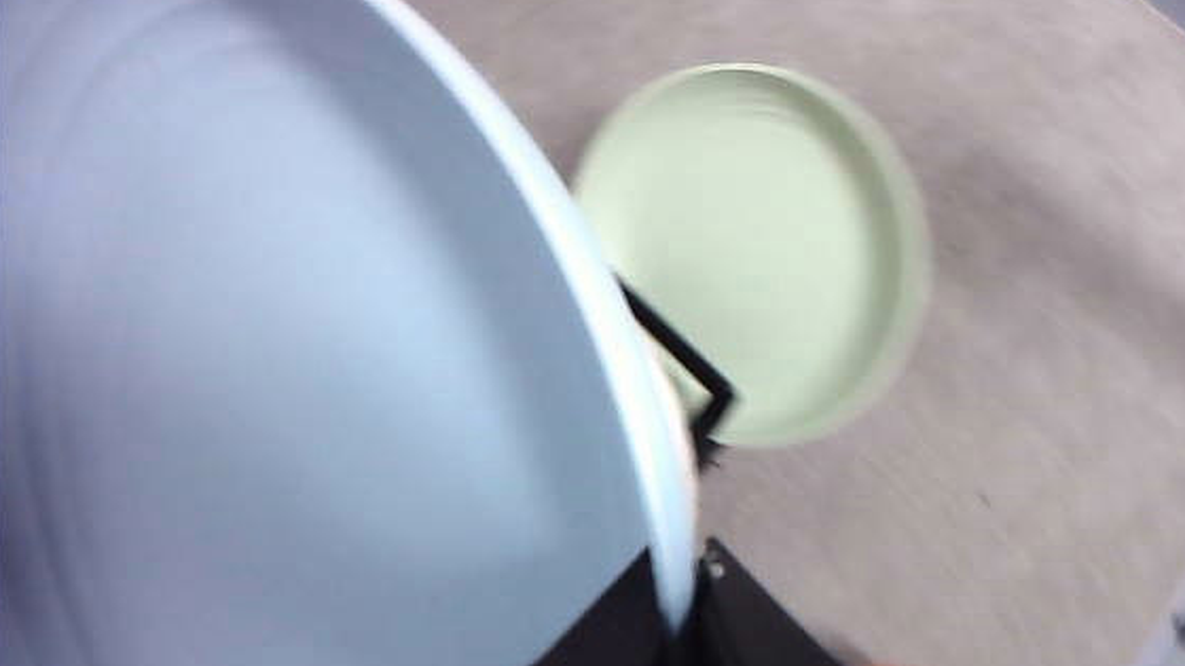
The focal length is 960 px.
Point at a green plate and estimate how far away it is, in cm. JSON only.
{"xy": [764, 250], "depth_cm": 51.4}
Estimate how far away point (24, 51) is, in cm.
16.4
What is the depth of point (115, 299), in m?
0.179
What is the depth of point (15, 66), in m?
0.167
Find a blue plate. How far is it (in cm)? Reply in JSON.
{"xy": [269, 358], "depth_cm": 16.5}
